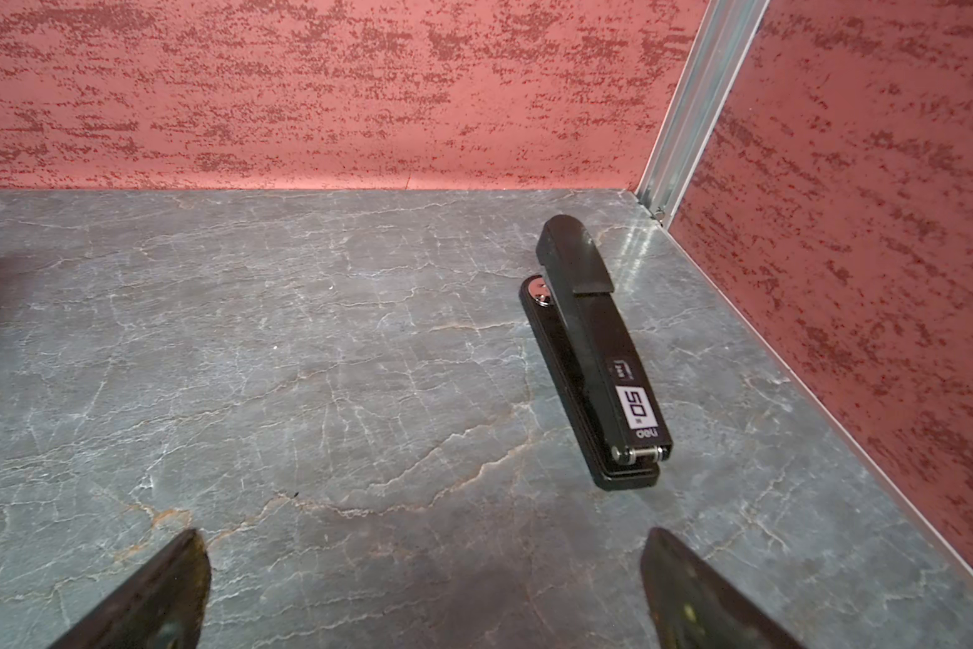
In reality, the black stapler at pixel (x=592, y=351) is five centimetres wide.
Lengthwise, the black stapler at pixel (x=592, y=351) comes in at around fifteen centimetres.
